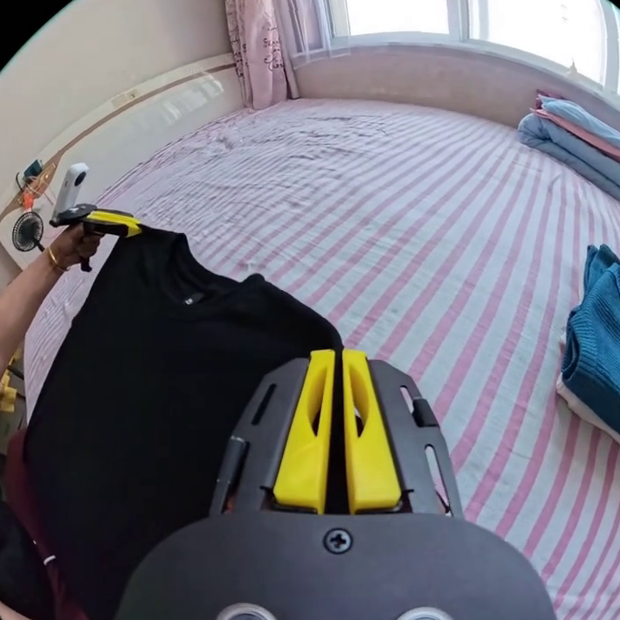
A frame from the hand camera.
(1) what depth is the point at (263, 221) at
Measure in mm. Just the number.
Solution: 511
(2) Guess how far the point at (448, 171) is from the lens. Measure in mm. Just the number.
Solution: 533
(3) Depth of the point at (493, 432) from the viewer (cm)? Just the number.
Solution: 18.9
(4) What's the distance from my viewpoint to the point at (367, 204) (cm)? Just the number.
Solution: 47.4
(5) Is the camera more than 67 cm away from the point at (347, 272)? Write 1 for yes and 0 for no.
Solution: 0
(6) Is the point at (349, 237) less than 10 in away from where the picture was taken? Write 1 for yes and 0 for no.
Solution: 0
